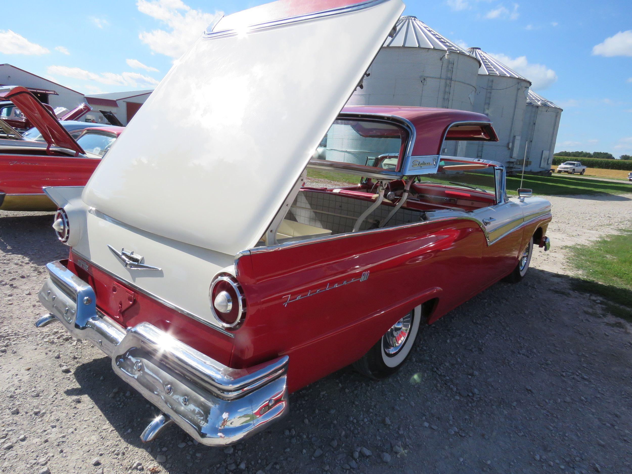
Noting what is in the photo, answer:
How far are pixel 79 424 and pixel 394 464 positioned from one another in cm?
167

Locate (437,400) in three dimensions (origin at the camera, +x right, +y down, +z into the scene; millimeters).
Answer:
(778, 1048, 2562)

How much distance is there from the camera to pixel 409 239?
2.40m

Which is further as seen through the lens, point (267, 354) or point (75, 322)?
point (75, 322)

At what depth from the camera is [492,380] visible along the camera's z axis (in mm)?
2836

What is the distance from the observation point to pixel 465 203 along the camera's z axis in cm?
421

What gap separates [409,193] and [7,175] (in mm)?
4716

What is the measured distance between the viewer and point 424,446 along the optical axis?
2.17 m

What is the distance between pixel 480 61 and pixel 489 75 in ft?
3.79

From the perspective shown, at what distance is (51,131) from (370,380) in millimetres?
5220

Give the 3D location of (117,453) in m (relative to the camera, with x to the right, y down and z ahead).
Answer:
(-0.97, 1.06, 1.96)

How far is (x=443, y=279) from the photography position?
9.18ft

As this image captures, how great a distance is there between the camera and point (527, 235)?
452cm

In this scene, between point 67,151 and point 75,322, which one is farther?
point 67,151

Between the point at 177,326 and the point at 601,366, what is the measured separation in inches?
126

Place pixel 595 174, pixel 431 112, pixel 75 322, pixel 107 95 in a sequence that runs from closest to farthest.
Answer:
pixel 75 322 < pixel 431 112 < pixel 107 95 < pixel 595 174

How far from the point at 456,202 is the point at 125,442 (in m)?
3.58

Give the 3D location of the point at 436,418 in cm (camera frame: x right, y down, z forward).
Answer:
(72, 109, 240)

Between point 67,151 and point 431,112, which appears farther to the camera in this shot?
point 67,151

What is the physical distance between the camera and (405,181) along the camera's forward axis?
9.21 feet

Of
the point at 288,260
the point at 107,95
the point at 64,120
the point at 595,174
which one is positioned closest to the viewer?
the point at 288,260

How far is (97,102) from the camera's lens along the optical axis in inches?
1335

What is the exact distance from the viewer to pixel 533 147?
29609 millimetres
